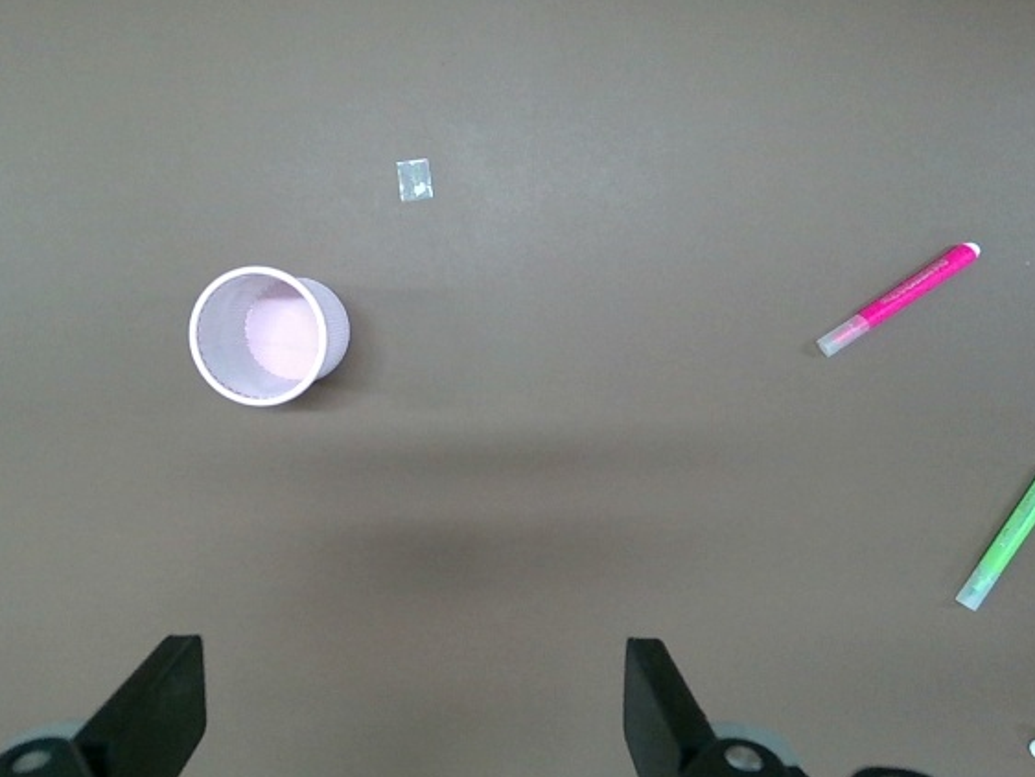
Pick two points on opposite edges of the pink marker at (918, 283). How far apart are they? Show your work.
Physical span: about 13.3 cm
Endpoints: (822, 348), (977, 245)
Apparent span = sqrt((977 - 822)^2 + (348 - 245)^2) = 186 px
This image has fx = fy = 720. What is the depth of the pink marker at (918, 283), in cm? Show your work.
Distance = focal length * physical span / apparent span = 720 * 13.3 / 186 = 51.5 cm
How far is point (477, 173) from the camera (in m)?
0.533
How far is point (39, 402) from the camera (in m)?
0.569
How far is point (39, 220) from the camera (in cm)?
55.0
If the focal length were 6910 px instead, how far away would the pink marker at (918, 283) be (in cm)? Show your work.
Distance = focal length * physical span / apparent span = 6910 * 13.3 / 186 = 494.1 cm
